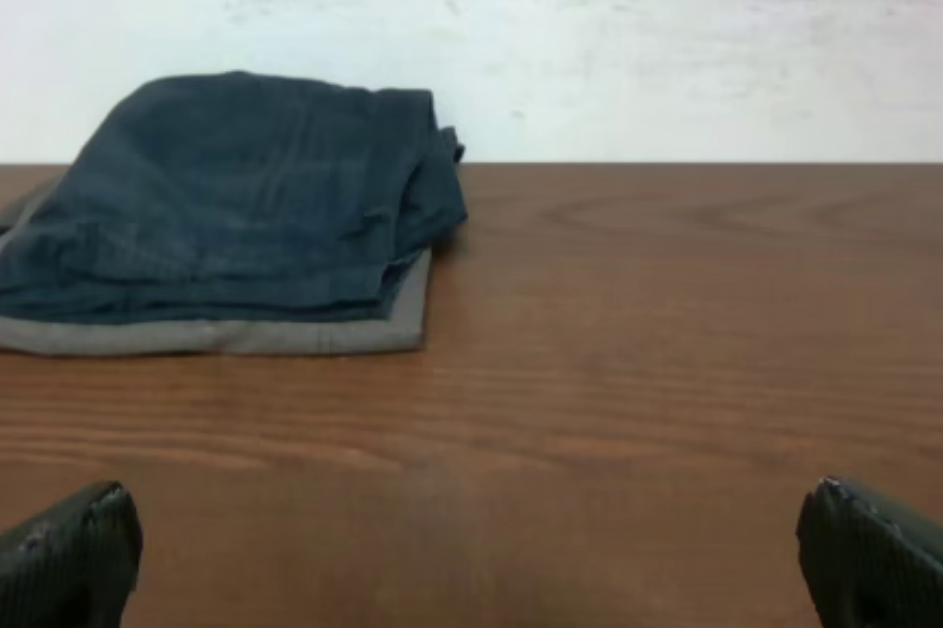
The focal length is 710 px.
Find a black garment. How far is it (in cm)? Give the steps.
Location: (254, 200)
Opposite edges: (52, 198), (461, 194)
Size in the image = sqrt((461 - 52)^2 + (198 - 194)^2) = 409 px
True size ≈ 24.4 cm
Depth = focal length * true size / size in the image = 710 * 24.4 / 409 = 42.4 cm
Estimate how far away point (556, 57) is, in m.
0.567
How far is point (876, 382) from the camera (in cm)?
37.0
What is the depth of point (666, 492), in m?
0.308
